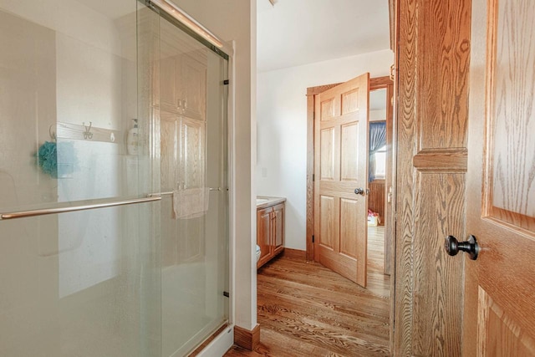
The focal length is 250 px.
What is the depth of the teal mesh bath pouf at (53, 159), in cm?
120.9
